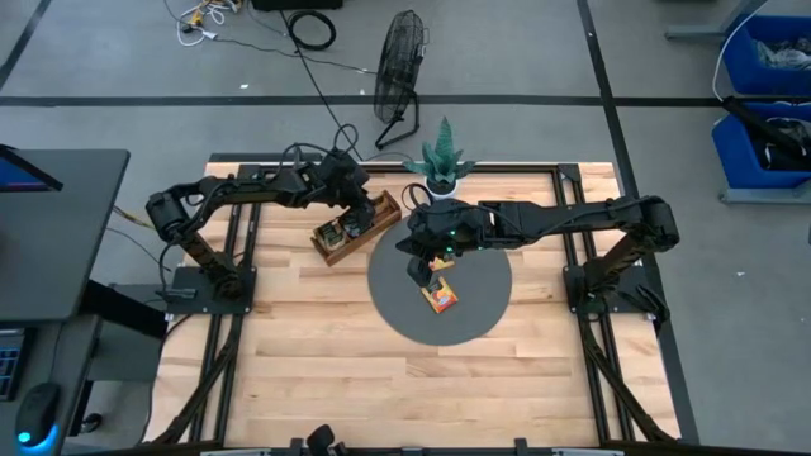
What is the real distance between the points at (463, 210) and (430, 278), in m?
0.16
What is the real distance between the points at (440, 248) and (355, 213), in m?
0.30
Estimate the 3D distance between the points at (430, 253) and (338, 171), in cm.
27.8
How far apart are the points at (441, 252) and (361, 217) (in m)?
0.27
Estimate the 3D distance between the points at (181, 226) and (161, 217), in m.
0.04
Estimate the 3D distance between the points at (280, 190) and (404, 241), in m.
0.27
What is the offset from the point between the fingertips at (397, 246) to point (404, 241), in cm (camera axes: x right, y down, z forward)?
1.6, -1.1, -1.8
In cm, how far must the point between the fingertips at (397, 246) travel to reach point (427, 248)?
9.2
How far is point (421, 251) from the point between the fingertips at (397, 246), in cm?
9.6
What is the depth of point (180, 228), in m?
0.69
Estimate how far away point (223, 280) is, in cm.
91.1
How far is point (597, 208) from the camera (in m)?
0.66
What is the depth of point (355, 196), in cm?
98.7
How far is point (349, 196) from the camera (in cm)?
97.0
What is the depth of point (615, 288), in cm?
89.3
